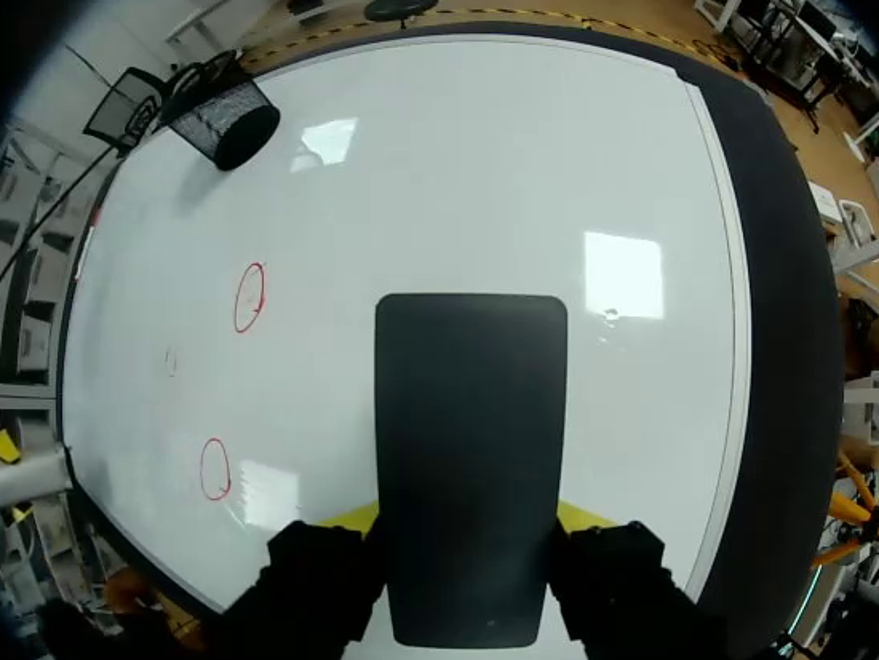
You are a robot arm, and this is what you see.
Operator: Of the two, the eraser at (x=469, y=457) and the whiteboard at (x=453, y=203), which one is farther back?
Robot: the whiteboard
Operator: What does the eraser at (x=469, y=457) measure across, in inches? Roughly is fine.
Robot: around 2 in
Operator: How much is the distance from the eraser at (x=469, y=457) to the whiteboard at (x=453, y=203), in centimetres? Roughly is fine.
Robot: around 17 cm
